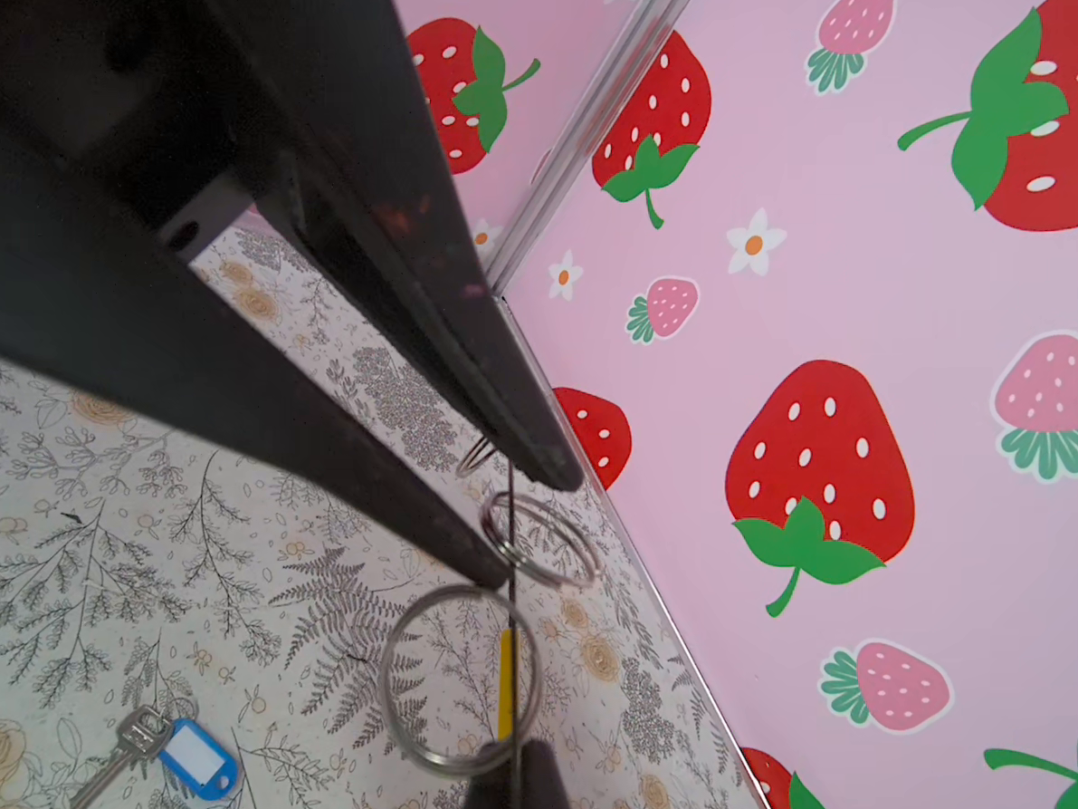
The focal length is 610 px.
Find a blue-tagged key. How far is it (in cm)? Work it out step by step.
Pixel: (192, 755)
Opposite edges: (171, 735), (232, 791)
Size in the image = √((232 − 171)² + (791 − 735)²) = 83 px
Physical size ≈ 4.4 cm
Distance from the camera = focal length × physical size / size in the image = 610 × 4.4 / 83 = 32.3 cm
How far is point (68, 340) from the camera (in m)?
0.06
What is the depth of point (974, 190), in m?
0.49
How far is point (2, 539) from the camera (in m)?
0.34
